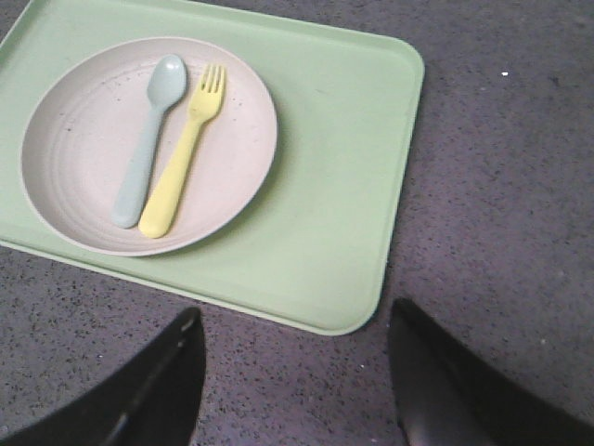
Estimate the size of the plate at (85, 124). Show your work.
Actual span ≈ 19.5 cm
Edges: (24, 187), (273, 105)
Span in the image = √((273 − 24)² + (187 − 105)²) = 262 px
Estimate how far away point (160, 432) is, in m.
0.078
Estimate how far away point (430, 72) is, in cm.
40.9
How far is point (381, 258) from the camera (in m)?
0.325
